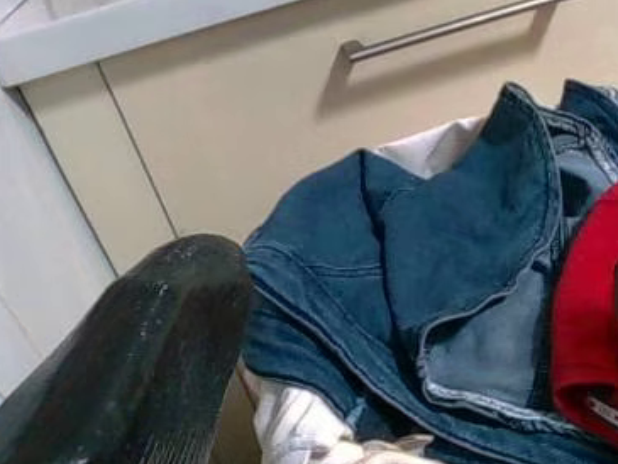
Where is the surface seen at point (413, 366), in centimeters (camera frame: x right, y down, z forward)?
(5.5, 6.9, 35.7)

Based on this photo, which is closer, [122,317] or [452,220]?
[122,317]

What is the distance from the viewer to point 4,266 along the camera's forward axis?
0.42 meters

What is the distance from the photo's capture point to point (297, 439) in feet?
1.04

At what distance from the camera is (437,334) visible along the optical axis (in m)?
0.36

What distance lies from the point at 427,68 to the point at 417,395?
0.31m

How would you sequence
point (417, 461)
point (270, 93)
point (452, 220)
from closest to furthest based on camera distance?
point (417, 461) < point (452, 220) < point (270, 93)

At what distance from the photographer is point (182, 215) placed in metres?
0.60

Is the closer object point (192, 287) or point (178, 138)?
point (192, 287)

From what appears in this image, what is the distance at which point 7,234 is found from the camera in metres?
0.44

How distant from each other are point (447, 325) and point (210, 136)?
282 mm

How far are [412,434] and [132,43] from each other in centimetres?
34.3

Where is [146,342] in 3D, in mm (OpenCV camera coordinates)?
(-16, 11, 71)

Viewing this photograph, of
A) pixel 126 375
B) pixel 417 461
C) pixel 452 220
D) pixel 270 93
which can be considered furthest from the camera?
pixel 270 93

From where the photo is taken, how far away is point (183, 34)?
519 millimetres

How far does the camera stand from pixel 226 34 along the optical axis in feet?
1.72

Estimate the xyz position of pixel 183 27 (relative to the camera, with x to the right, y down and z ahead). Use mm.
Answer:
(-91, -150, 512)

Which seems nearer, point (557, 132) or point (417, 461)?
point (417, 461)

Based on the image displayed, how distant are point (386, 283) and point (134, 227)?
0.28 meters

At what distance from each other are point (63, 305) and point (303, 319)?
21.2 cm

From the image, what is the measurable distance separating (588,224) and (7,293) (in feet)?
1.10

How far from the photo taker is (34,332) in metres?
0.44

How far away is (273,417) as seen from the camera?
34.9cm
